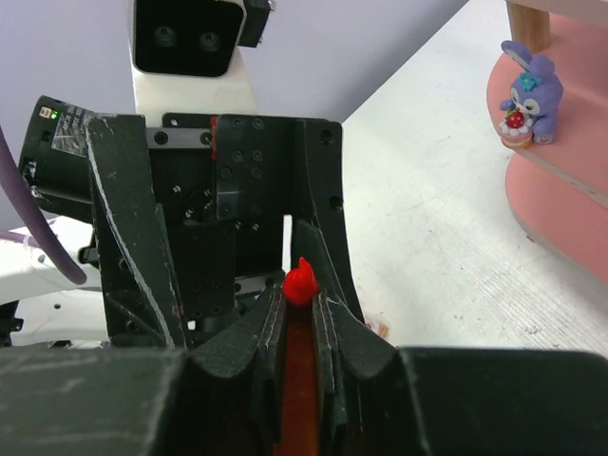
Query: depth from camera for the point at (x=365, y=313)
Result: 530 mm
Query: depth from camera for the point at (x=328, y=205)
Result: 175 mm
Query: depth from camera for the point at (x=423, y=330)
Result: 478 mm
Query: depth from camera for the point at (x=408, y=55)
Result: 744 mm
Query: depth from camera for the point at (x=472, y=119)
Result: 566 mm
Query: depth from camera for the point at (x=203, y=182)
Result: 179 mm
